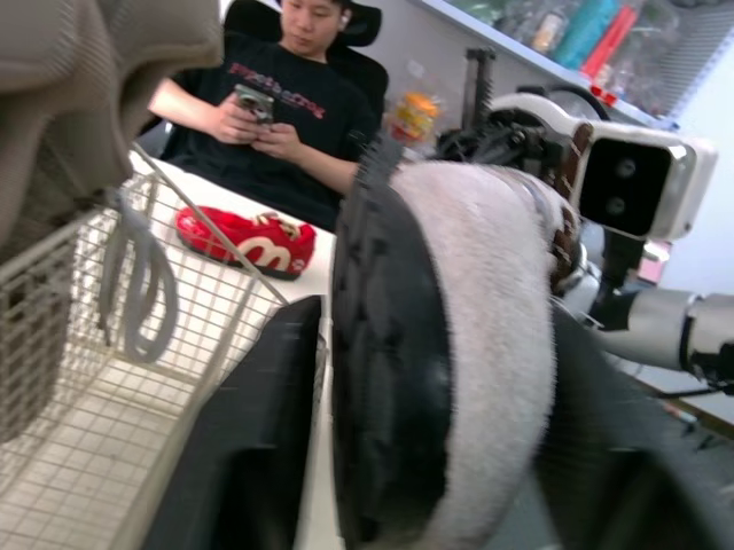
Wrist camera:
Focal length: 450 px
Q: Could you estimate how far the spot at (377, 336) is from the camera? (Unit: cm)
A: 6.5
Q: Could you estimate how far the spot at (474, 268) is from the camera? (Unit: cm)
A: 6.0
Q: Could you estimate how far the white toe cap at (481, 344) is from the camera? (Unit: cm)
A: 5.7
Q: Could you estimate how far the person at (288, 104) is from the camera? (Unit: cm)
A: 108.8
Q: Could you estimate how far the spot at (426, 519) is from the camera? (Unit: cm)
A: 6.0
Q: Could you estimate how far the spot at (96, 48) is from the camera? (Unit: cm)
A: 11.2
